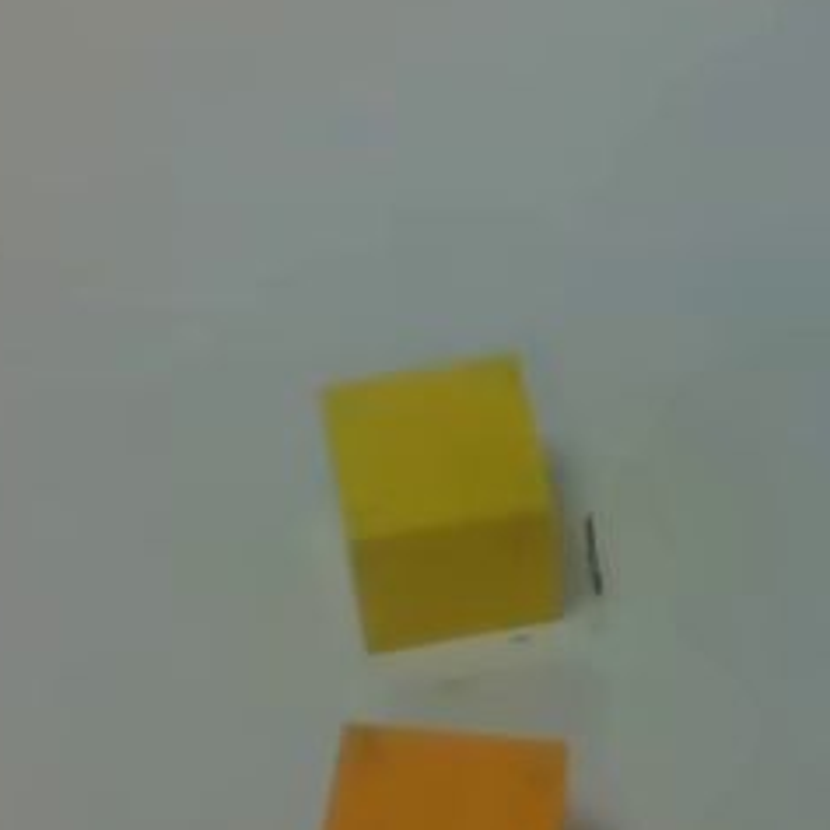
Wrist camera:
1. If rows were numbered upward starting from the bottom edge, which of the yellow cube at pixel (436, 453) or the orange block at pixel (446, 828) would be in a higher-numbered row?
The yellow cube
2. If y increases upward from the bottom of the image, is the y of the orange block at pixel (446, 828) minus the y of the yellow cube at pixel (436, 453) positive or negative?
Negative
